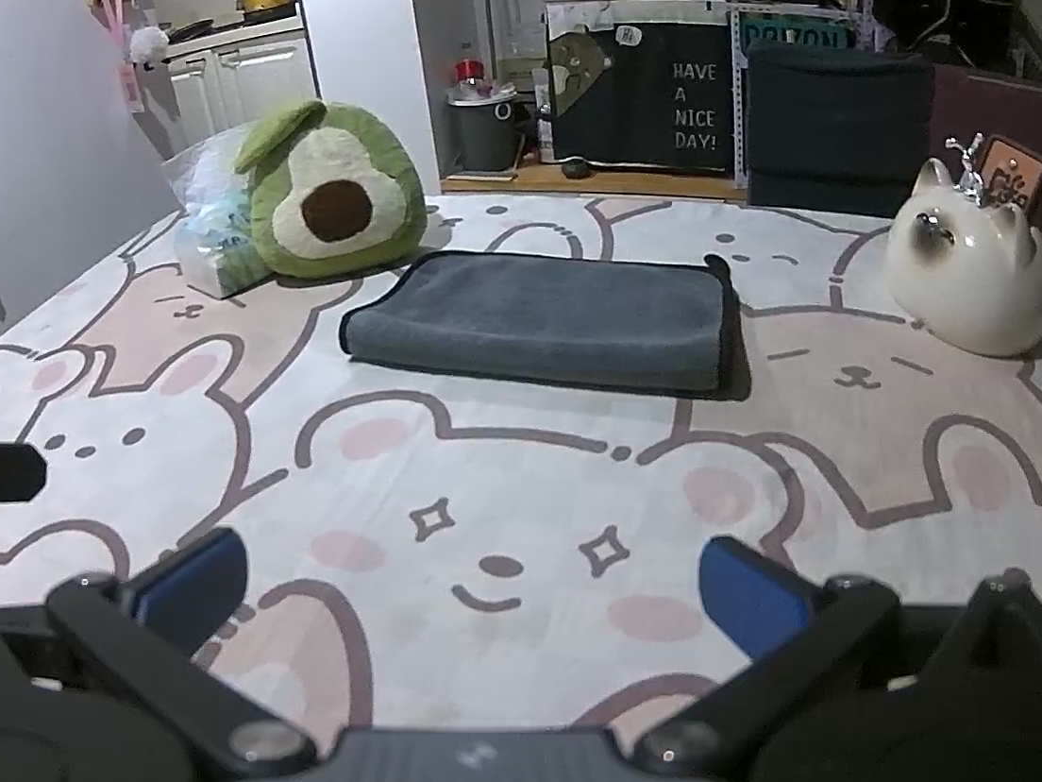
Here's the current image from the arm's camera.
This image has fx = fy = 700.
The range from the camera to the white ceramic cat at (971, 270) is 44 centimetres.
The physical width of the avocado plush at (336, 194) comes out to 17 centimetres.
The camera sees the grey towel at (462, 313) at a depth of 59 centimetres.
Relative to the camera, the avocado plush at (336, 194) sits at a depth of 67 centimetres.
